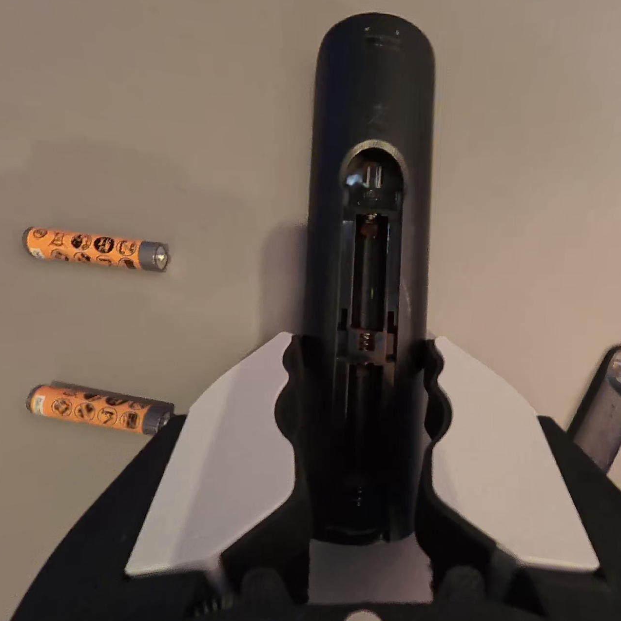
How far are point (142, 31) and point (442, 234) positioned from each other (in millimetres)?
136

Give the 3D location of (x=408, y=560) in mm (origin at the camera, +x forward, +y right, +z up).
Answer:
(131, 37, -94)

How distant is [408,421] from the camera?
124mm

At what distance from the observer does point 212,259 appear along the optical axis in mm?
157

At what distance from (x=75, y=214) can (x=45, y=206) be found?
1.1cm

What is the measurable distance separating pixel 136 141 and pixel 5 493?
13.4 centimetres

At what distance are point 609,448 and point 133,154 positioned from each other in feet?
0.688

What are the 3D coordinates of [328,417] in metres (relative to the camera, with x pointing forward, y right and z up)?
(0.125, 0.007, -0.035)

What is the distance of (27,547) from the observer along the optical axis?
0.143 m

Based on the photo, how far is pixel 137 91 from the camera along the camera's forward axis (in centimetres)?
17.0

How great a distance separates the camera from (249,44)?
171 millimetres

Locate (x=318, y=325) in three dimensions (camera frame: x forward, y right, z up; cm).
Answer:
(13.4, 0.4, -0.6)

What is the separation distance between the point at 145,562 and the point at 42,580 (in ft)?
0.048

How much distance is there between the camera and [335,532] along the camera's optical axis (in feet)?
0.384

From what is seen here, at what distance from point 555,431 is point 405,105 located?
0.374 feet

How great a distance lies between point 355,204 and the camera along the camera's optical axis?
138 mm

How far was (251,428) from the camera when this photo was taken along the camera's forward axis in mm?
89

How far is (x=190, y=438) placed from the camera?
8.9 centimetres
